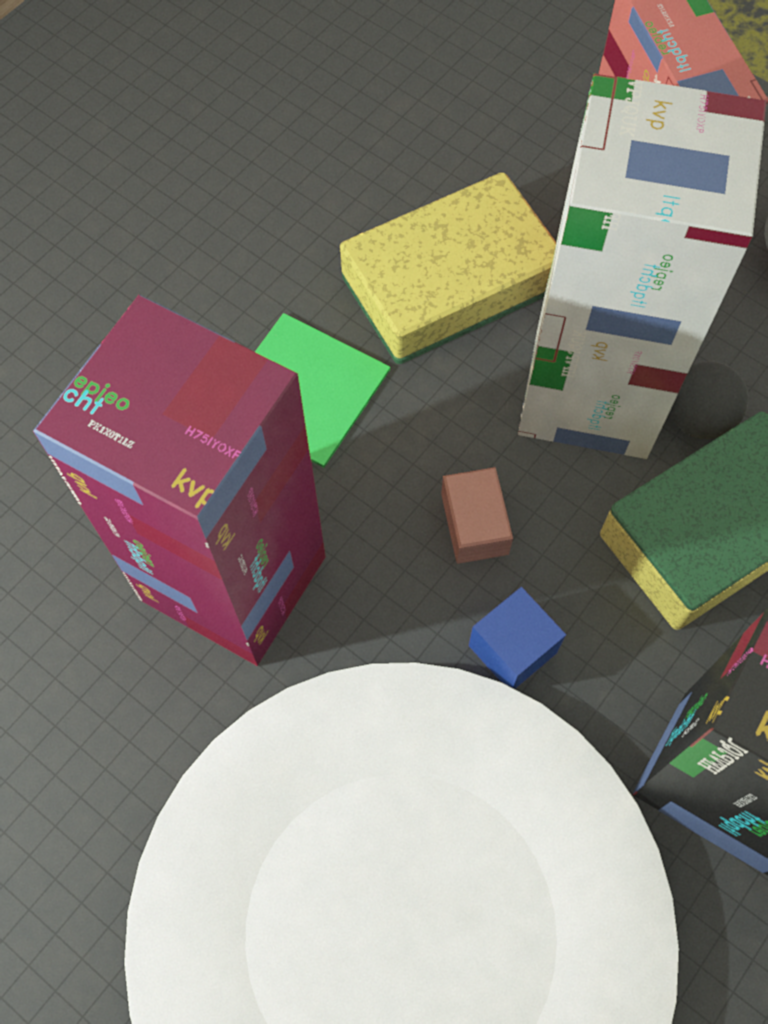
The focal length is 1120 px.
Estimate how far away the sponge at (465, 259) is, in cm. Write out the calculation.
Real size ~ 11.6 cm
Opposite edges: (361, 308), (541, 224)
Size in the image = sqrt((541 - 361)**2 + (308 - 224)**2) = 199 px
Distance from the camera = focal length * real size / size in the image = 1120 * 11.6 / 199 = 65.3 cm
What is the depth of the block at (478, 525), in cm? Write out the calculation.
Real size ~ 4.7 cm
Opposite edges: (467, 472), (486, 558)
Size in the image = sqrt((486 - 467)**2 + (558 - 472)**2) = 88 px
Distance from the camera = focal length * real size / size in the image = 1120 * 4.7 / 88 = 59.8 cm
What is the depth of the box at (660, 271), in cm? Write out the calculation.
Real size ~ 7.5 cm
Opposite edges: (555, 248), (728, 286)
Size in the image = sqrt((728 - 555)**2 + (286 - 248)**2) = 177 px
Distance from the camera = focal length * real size / size in the image = 1120 * 7.5 / 177 = 47.5 cm
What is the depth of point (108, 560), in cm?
60.7
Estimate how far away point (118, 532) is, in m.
0.486
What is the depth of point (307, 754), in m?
0.554
